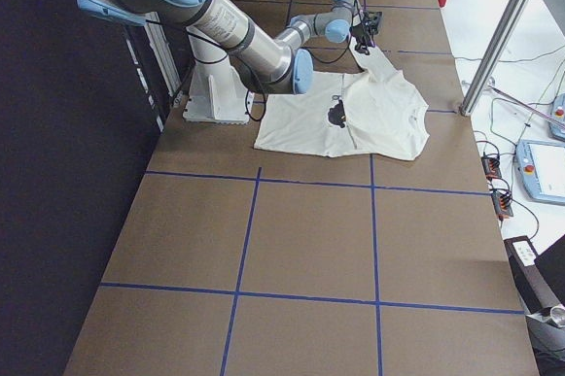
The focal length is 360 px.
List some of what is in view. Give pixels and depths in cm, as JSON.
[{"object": "silver metal cup", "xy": [557, 316], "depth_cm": 106.8}]
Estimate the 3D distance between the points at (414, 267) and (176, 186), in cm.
82.5
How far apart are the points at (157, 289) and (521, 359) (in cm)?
99.7
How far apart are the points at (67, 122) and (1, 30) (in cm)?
25.4
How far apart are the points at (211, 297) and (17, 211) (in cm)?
49.9
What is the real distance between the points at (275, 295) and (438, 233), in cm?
54.2
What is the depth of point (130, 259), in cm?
107.7
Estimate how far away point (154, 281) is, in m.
1.04
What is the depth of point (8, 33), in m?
0.70
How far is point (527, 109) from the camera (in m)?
1.60
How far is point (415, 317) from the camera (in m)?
0.98
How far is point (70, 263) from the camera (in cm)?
96.5
